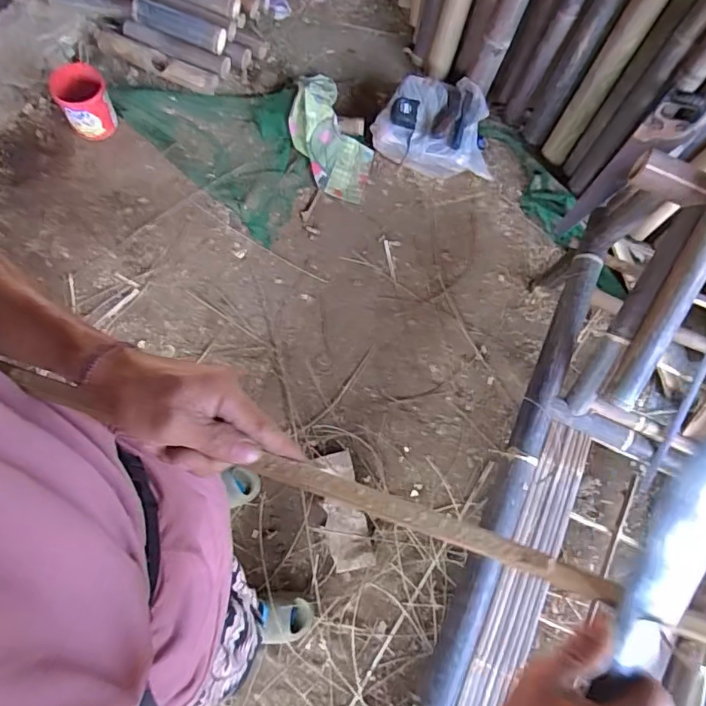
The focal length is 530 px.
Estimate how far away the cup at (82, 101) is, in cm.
151.9
